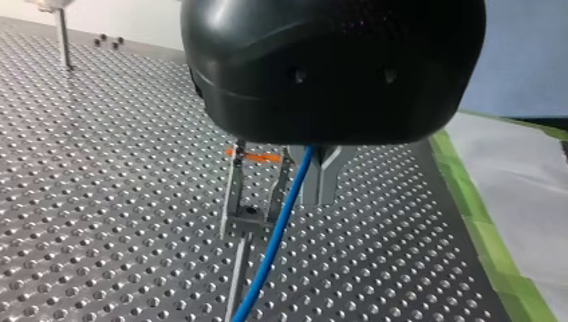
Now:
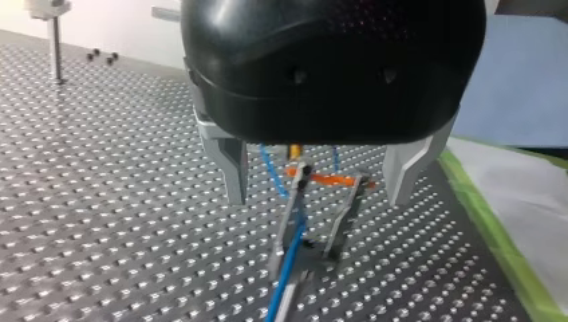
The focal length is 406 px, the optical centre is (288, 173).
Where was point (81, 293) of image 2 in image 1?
[83, 255]
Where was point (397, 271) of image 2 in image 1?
[366, 237]
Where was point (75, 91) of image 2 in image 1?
[83, 77]
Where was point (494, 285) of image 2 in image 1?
[458, 249]
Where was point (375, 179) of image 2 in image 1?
[360, 153]
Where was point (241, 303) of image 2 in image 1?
[221, 264]
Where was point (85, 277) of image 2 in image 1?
[88, 241]
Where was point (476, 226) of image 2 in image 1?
[452, 195]
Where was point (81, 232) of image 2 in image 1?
[85, 204]
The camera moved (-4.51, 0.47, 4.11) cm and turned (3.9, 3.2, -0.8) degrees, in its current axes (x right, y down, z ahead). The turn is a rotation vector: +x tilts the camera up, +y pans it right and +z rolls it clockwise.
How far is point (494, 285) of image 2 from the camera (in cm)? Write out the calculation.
Same point in image 1: (458, 249)
Lens distortion: small
With the camera's turn undone = (458, 249) rotated by (-3.9, -3.2, 0.8) degrees = (433, 278)
Disparity in x = 433 - 494 = -61 px
Pixels from centre = 433 - 288 = 145 px
Depth = (focal length * move right - pixels from centre * move ahead) / disparity = (406 * (-4.51) - 145 * 4.11) / (-61) = (-1831.06 - 595.95) / (-61) = -2427.01 / (-61) = 39.8 cm
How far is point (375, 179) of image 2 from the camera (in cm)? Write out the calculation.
Same point in image 1: (360, 153)
Lens distortion: small
With the camera's turn undone = (360, 153) rotated by (-3.9, -3.2, 0.8) degrees = (337, 182)
Disparity in x = 337 - 375 = -38 px
Pixels from centre = 337 - 288 = 49 px
Depth = (focal length * move right - pixels from centre * move ahead) / disparity = (406 * (-4.51) - 49 * 4.11) / (-38) = (-1831.06 - 201.39) / (-38) = -2032.45 / (-38) = 53.5 cm
